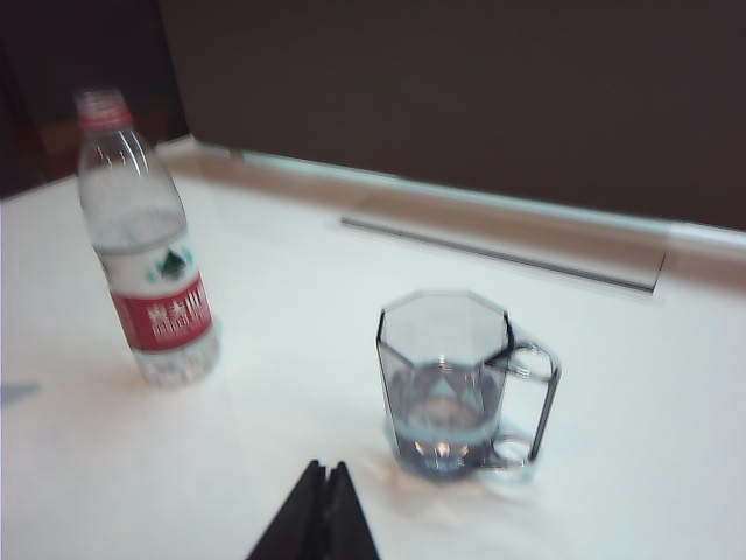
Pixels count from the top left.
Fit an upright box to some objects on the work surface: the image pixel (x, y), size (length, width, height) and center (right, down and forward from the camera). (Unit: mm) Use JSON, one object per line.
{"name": "clear glass mug", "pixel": [447, 358], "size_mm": [173, 92, 101], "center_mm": [86, 60, 350]}

